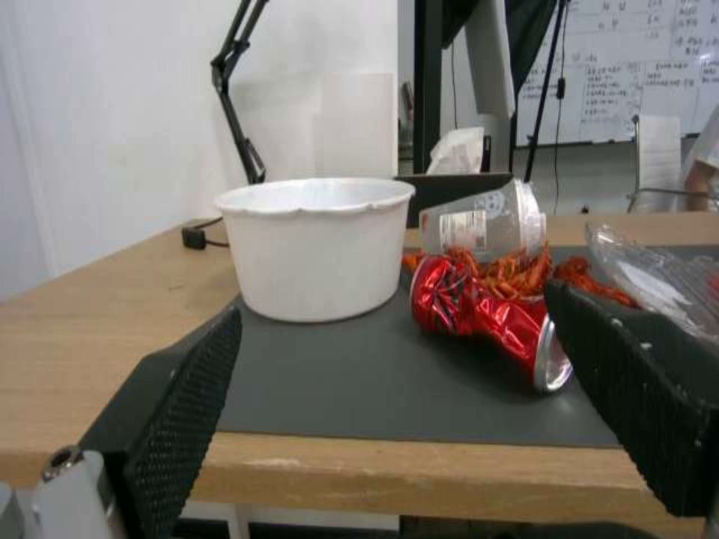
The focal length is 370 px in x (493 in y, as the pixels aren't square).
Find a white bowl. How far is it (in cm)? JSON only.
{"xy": [314, 255], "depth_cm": 33.6}
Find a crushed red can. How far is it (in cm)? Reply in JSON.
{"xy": [487, 319], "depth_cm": 25.6}
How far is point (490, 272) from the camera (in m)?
0.41
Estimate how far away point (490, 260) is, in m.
0.47
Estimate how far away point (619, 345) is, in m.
0.08
